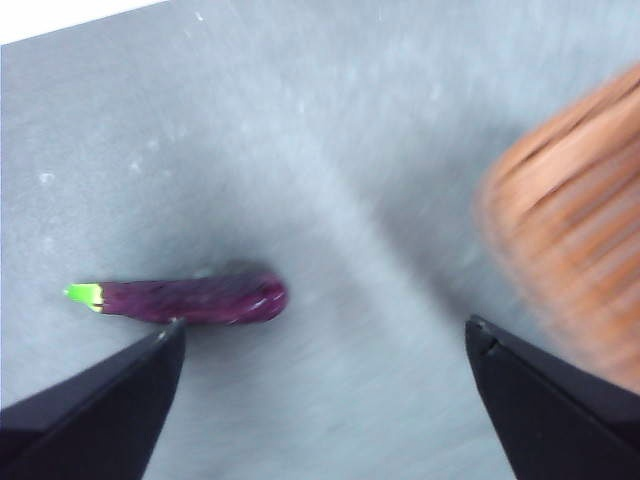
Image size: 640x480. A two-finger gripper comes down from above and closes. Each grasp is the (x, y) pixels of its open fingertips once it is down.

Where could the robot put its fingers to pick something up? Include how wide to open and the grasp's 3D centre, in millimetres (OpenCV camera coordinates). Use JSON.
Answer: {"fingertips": [[178, 340], [186, 276]], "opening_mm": 56, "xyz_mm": [-121, 56, 379]}

